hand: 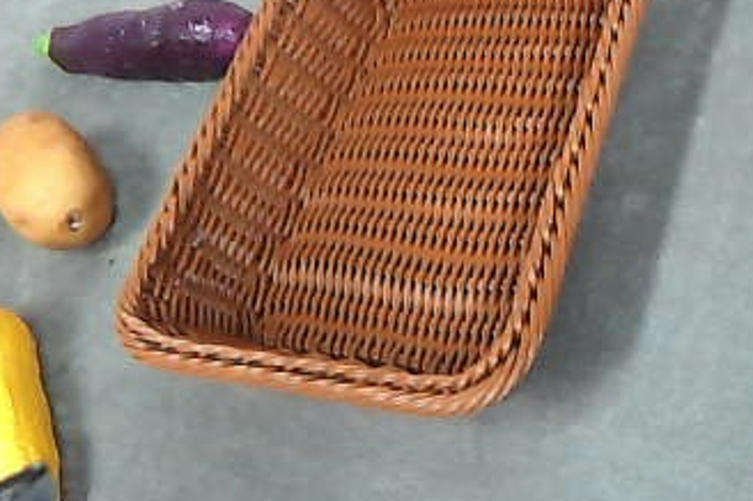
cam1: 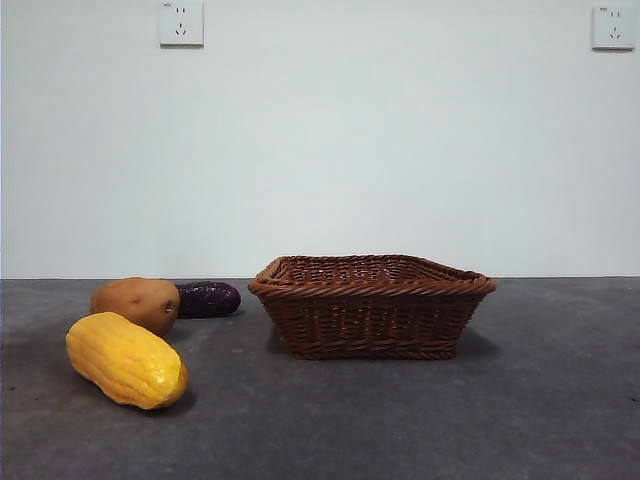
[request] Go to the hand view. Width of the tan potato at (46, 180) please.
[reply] 5.7 centimeters
